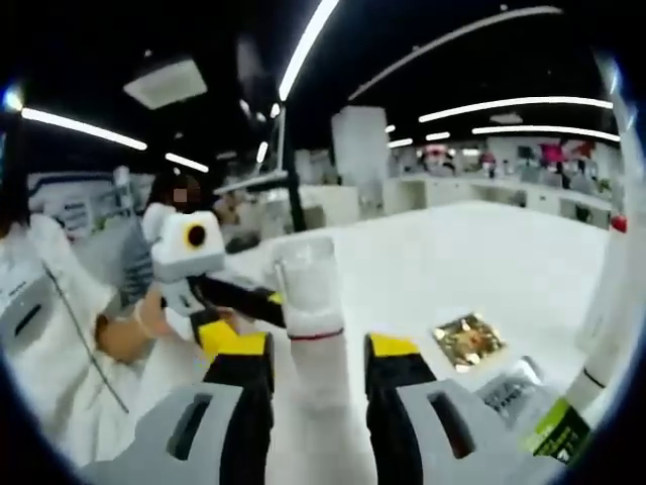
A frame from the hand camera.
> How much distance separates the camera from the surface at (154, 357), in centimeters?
17.3 centimeters
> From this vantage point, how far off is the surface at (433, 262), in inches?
13.1 inches
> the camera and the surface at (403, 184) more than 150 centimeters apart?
yep
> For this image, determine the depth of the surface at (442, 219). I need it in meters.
0.587 meters
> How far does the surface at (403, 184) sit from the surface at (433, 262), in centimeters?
330.5 centimeters
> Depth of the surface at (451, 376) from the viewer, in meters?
0.127 meters
